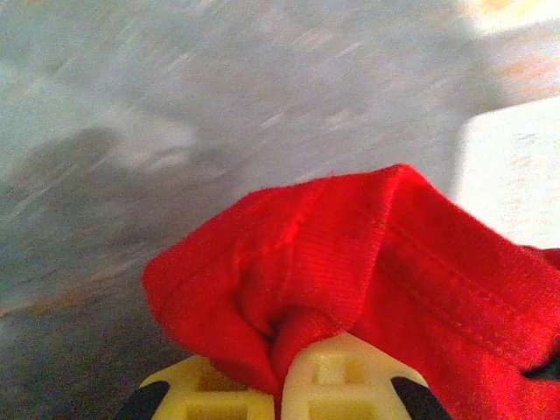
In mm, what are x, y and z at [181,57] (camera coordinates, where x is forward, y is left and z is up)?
(121, 33, 54)

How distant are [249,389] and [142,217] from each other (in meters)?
0.077

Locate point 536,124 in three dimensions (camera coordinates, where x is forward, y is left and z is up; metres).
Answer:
(0.311, -0.238, 0.079)

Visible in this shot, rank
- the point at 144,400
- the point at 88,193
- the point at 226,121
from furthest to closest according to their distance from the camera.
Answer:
the point at 226,121 > the point at 88,193 > the point at 144,400

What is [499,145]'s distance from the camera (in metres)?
0.346

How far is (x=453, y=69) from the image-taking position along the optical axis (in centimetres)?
31.8

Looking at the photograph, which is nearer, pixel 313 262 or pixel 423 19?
pixel 313 262

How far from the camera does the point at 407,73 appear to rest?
0.824 ft

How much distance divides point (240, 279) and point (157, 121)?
0.228ft

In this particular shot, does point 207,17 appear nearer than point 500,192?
Yes

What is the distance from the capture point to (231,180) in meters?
0.149

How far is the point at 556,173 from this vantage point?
48.8 centimetres

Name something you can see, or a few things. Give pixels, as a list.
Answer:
- red cloth (350,254)

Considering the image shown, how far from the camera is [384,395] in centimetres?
6.1

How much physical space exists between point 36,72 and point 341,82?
5.84 inches

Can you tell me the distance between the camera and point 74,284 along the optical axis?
11.0cm

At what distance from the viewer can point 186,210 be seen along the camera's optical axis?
13.6cm

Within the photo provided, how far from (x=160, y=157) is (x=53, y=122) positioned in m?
0.035
